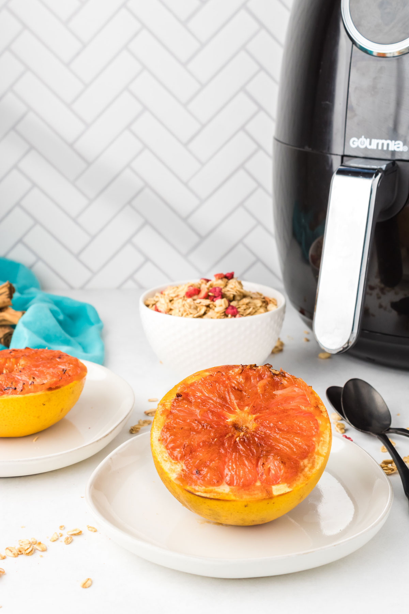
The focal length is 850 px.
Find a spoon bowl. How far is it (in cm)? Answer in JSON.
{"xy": [365, 407], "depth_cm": 65.9}
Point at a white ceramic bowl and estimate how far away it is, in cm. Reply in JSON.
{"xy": [211, 334], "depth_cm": 71.2}
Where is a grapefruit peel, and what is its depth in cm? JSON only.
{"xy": [244, 431], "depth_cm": 52.2}
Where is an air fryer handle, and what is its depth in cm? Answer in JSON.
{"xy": [350, 249], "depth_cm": 58.4}
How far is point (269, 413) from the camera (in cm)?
53.1
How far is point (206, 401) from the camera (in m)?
0.541
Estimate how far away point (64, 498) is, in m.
0.562
